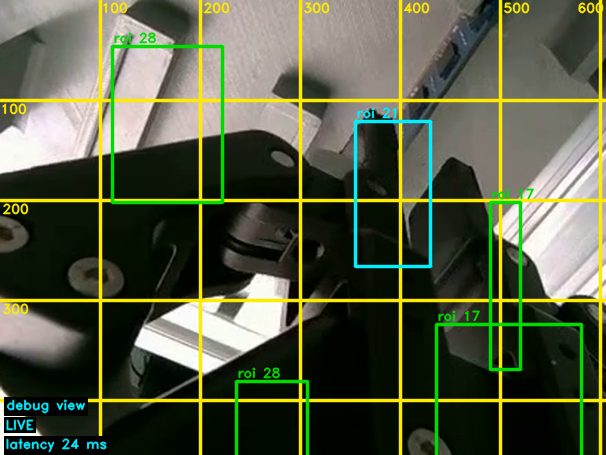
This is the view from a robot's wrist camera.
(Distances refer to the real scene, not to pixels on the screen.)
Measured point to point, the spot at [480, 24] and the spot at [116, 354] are 12 cm apart.
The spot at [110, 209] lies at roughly 9 cm from the camera.
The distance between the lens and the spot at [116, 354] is 7 cm.
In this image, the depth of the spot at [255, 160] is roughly 11 cm.
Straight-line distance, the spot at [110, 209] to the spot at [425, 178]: 13 cm.
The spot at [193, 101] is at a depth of 19 cm.
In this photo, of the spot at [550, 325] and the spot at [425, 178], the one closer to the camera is the spot at [550, 325].
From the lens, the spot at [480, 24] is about 14 cm away.
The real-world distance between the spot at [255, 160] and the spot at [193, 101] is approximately 9 cm.
